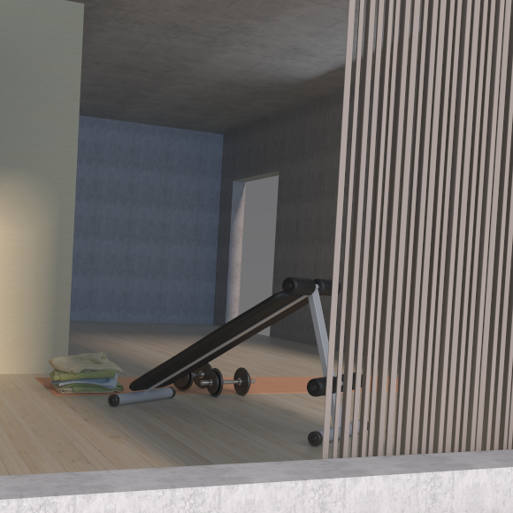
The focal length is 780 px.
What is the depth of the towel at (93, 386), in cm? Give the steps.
Edge pixels: (57, 389), (122, 386)
Physical span ~ 39.7 cm
Span in pixels = sqrt((122 - 57)**2 + (389 - 386)**2) = 65 px
Distance from the camera = focal length * physical span / span in pixels = 780 * 39.7 / 65 = 476.4 cm
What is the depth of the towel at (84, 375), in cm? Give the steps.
Edge pixels: (50, 375), (115, 374)
Physical span ~ 39.5 cm
Span in pixels = sqrt((115 - 50)**2 + (375 - 374)**2) = 65 px
Distance from the camera = focal length * physical span / span in pixels = 780 * 39.5 / 65 = 474.0 cm
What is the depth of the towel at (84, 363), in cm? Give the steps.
Edge pixels: (50, 364), (113, 362)
Physical span ~ 38.4 cm
Span in pixels = sqrt((113 - 50)**2 + (364 - 362)**2) = 63 px
Distance from the camera = focal length * physical span / span in pixels = 780 * 38.4 / 63 = 475.4 cm
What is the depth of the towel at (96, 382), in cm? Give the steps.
Edge pixels: (54, 385), (117, 376)
Physical span ~ 38.7 cm
Span in pixels = sqrt((117 - 54)**2 + (385 - 376)**2) = 64 px
Distance from the camera = focal length * physical span / span in pixels = 780 * 38.7 / 64 = 471.7 cm
